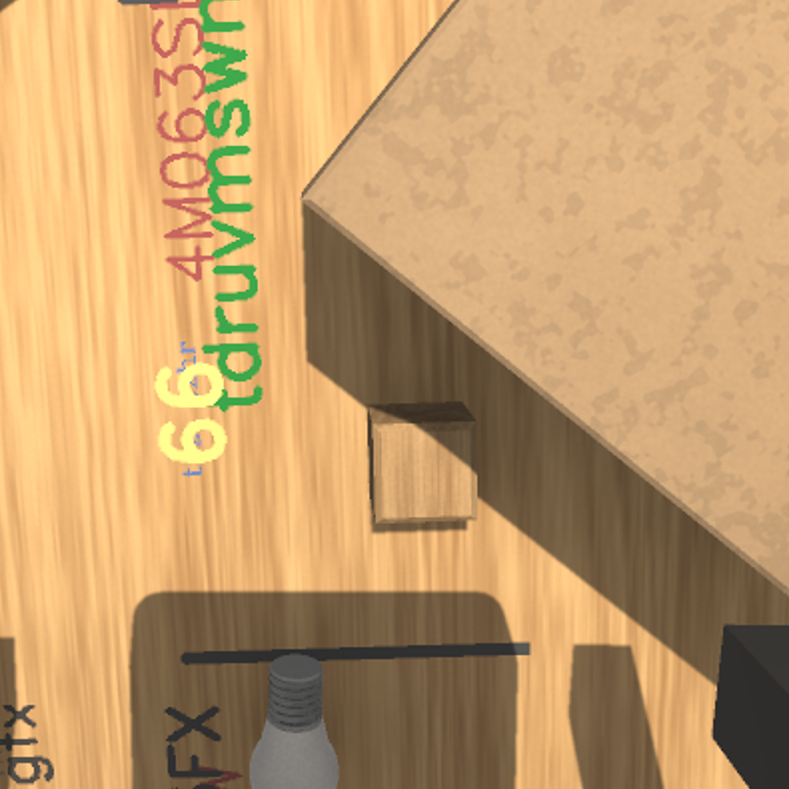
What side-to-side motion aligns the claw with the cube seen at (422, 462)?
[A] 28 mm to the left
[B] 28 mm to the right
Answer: [B]
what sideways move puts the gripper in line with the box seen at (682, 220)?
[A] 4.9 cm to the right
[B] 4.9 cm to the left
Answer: [A]
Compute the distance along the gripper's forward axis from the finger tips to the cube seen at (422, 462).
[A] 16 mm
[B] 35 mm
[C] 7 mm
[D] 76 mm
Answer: [D]
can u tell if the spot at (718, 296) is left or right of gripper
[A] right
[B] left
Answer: [A]
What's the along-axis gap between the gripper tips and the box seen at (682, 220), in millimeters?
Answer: 11 mm
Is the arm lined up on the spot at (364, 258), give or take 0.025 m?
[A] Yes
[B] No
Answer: [B]
